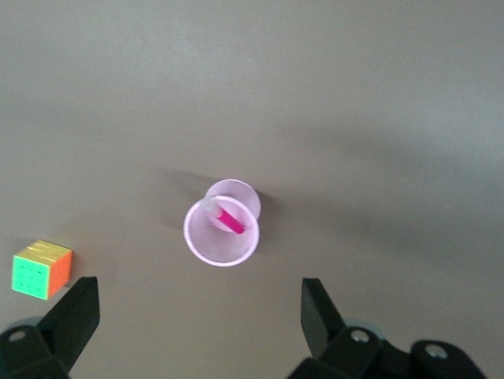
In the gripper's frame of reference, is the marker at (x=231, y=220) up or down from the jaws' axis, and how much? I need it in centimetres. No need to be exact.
You'd move 3 cm down.
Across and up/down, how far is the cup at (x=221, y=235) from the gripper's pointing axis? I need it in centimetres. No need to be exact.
Move 1 cm right and 6 cm down.
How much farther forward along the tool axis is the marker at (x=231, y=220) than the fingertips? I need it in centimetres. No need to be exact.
About 29 cm along the axis.
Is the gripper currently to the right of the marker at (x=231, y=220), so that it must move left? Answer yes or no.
No.
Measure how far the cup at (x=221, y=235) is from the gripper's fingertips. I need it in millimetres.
331 mm in a straight line.
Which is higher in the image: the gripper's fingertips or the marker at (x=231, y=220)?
The marker at (x=231, y=220) is higher in the image.
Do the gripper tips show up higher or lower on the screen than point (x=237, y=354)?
In the picture, the gripper tips appear higher than point (x=237, y=354).
